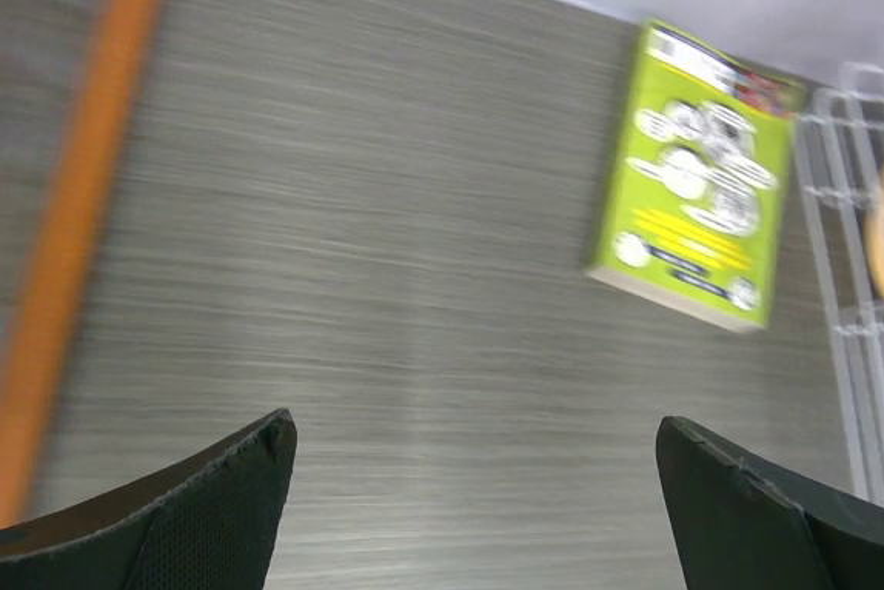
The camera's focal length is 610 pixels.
You're trying to reach the green-white booklet at x=703, y=156. Move left or right? -> right
What's the approach-axis offset to the green-white booklet at x=703, y=156 from the fingertips? Roughly is fine. -> approx. 292 millimeters
